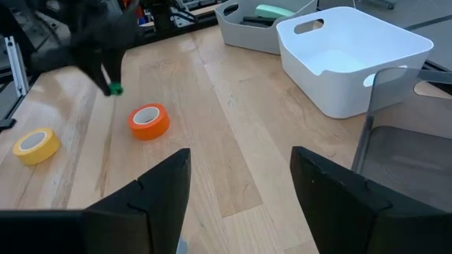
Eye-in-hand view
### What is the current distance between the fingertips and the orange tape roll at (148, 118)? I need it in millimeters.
321 millimeters

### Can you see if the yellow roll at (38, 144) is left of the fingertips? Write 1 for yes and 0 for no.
1

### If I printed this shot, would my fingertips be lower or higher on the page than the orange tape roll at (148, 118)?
lower

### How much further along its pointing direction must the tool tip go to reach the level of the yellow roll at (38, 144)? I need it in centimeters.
25.2 centimeters

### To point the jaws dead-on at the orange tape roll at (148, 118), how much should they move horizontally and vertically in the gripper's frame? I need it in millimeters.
117 millimeters left and 97 millimeters down

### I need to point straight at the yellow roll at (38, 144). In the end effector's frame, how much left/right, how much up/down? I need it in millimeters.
285 millimeters left and 128 millimeters down

